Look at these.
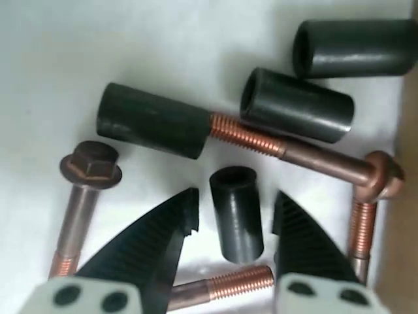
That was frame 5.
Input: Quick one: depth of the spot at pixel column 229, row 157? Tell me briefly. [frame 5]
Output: Around 11.5 cm.
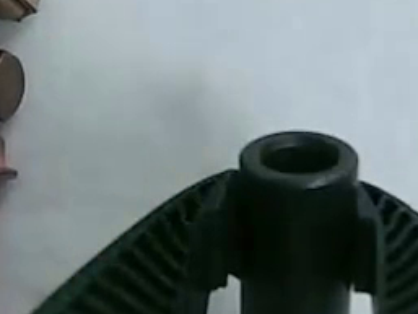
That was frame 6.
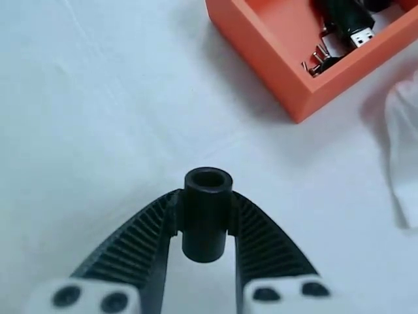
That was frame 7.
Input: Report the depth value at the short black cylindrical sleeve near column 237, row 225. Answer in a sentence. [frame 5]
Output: Its depth is about 10.5 cm.
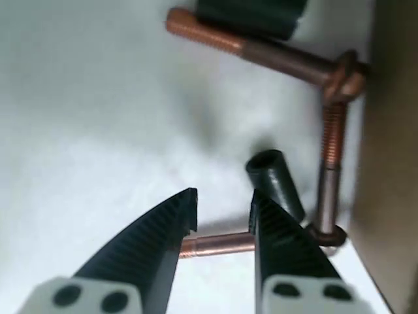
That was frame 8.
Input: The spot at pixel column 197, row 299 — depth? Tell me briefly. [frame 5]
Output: Close to 12.7 cm.
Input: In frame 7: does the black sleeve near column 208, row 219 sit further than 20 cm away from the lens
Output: no
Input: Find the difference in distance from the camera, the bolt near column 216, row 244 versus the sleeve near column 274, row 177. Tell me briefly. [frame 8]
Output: About 2.2 cm.
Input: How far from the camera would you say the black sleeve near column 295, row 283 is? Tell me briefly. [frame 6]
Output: Close to 12.3 cm.
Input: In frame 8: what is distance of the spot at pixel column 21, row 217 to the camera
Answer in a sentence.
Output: It's roughly 15.2 cm from the lens.
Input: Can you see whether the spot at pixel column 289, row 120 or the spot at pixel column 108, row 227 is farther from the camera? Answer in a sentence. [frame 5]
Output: It would be the spot at pixel column 108, row 227.
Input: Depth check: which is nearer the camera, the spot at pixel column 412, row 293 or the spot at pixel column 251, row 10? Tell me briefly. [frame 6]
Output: The spot at pixel column 412, row 293.
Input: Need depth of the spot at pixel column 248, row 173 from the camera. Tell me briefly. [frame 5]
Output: Close to 11.1 cm.
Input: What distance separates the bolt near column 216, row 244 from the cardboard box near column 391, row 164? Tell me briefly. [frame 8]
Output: Best guess: 8.7 cm.
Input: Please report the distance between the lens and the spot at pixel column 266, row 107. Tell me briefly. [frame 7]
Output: 19.5 cm, roughly.
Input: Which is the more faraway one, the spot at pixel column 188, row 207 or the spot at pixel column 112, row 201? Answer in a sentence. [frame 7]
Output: The spot at pixel column 112, row 201 sits farther back.
